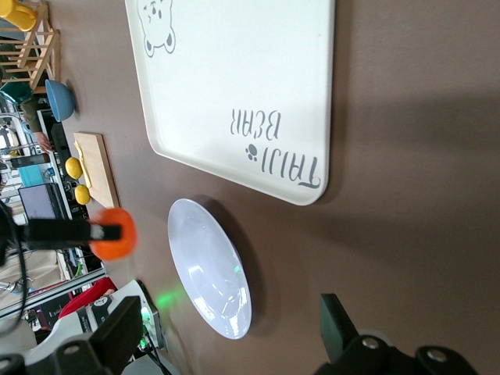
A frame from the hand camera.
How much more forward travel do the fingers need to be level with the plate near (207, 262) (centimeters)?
About 32.0 cm.
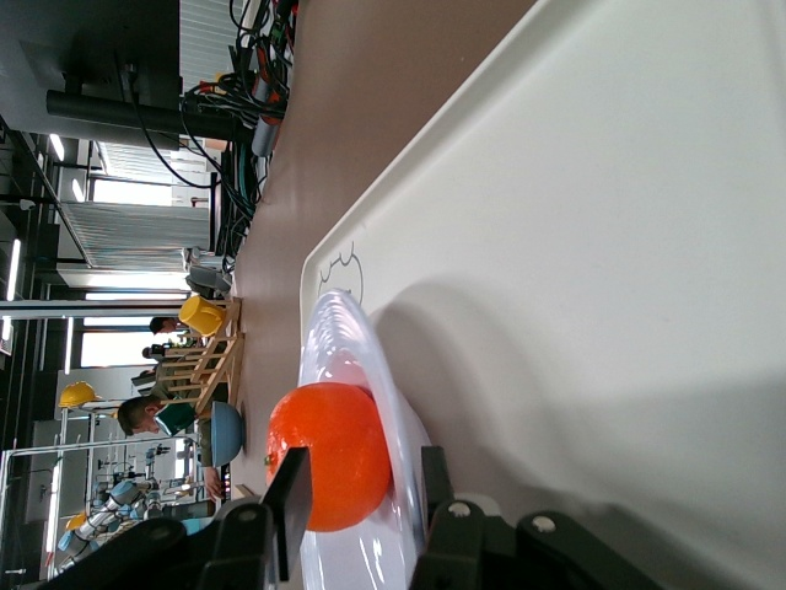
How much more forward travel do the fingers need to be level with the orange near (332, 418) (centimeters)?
About 3.8 cm.
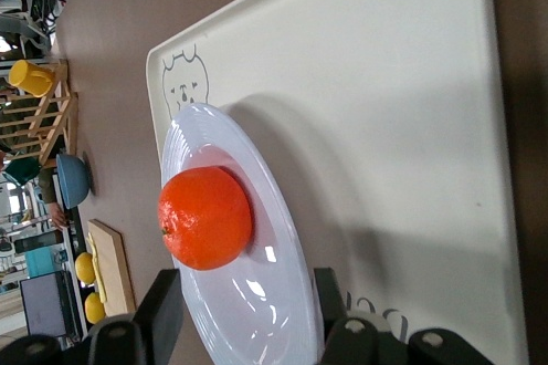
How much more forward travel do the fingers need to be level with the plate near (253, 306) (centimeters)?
About 17.2 cm.
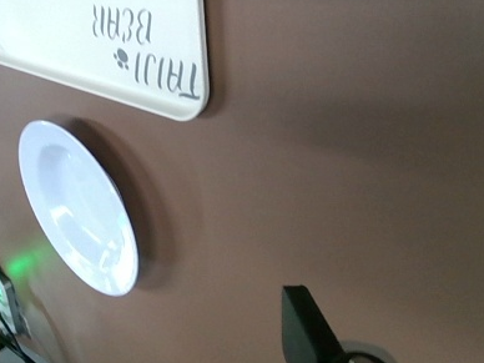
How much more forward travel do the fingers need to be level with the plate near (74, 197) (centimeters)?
About 42.4 cm.
